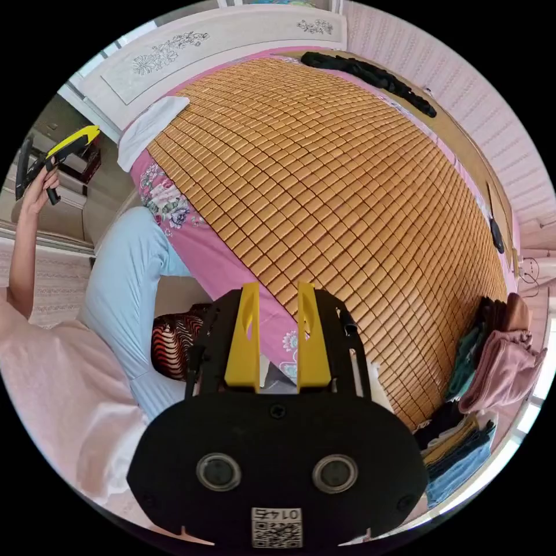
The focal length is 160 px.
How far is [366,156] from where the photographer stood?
0.573 feet
